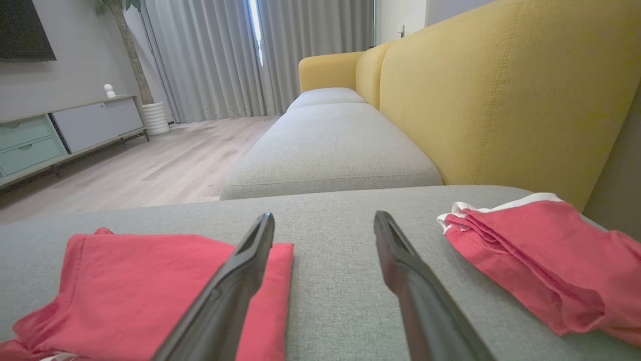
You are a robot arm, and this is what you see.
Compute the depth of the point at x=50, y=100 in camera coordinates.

1967 millimeters

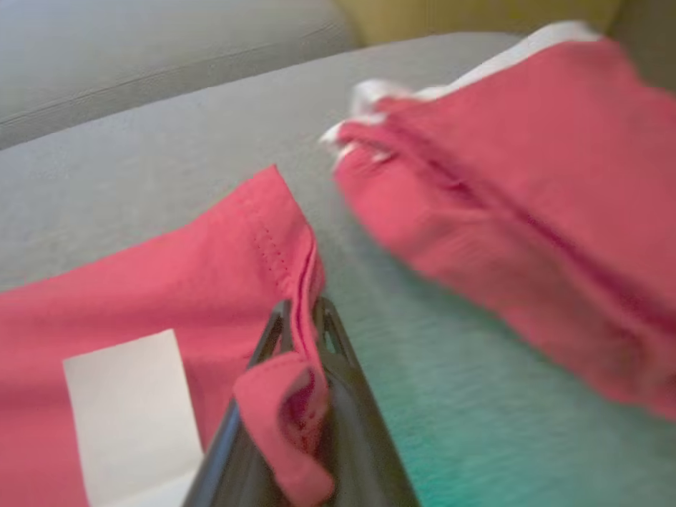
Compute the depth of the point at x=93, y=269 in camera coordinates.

129 millimeters

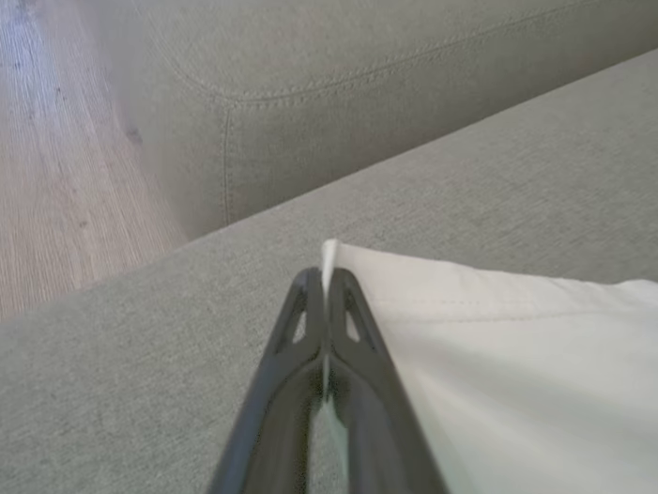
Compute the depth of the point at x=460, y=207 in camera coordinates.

213 millimeters

